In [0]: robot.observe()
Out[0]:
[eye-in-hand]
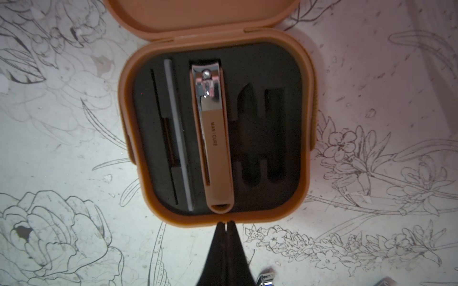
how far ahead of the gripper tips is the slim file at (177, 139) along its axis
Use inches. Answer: 1.0 inches
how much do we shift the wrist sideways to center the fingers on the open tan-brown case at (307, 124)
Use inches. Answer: right: 1.9 inches
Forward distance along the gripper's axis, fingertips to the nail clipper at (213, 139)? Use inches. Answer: 0.9 inches
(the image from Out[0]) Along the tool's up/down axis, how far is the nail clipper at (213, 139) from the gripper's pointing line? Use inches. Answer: up: 1.8 inches
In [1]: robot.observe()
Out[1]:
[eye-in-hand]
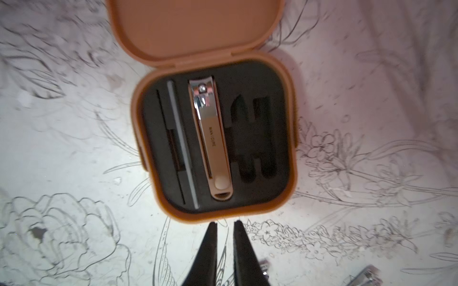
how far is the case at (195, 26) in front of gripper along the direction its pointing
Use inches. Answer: 2.7 inches
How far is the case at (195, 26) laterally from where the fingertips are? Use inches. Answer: left: 0.8 inches
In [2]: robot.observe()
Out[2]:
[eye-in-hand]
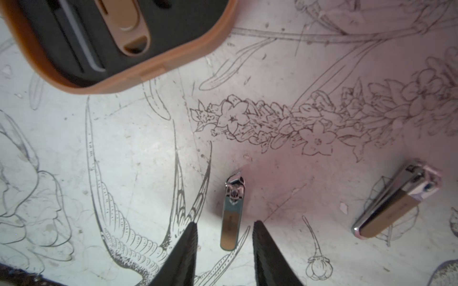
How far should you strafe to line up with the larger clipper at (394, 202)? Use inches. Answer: right: 3.8 inches
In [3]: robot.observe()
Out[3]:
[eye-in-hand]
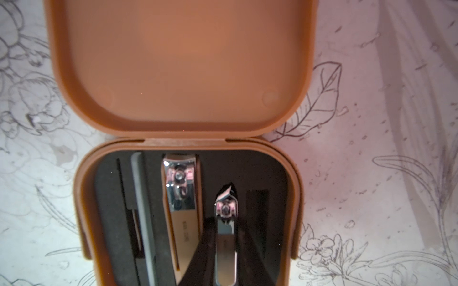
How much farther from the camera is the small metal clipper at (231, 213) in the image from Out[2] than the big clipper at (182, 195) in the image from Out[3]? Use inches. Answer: 1.0 inches
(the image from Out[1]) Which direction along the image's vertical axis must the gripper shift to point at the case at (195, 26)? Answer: up
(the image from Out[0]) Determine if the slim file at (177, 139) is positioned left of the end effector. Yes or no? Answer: yes
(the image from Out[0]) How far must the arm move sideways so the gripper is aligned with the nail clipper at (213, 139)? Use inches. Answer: left: 0.3 inches
